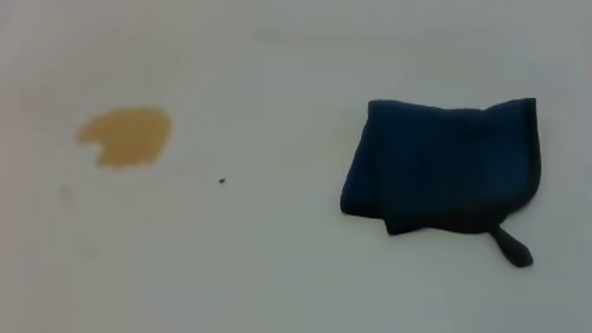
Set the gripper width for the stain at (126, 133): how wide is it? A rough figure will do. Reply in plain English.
0.07 m

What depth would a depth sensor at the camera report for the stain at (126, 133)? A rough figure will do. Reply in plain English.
0.64 m.

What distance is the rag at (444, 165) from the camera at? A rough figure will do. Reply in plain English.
Roughly 0.58 m from the viewpoint.

